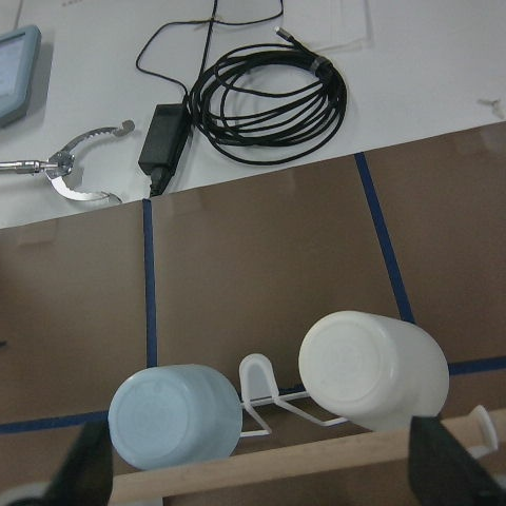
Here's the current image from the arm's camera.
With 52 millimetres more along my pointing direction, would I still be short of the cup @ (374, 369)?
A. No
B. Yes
B

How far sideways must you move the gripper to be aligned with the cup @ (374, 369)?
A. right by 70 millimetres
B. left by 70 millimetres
A

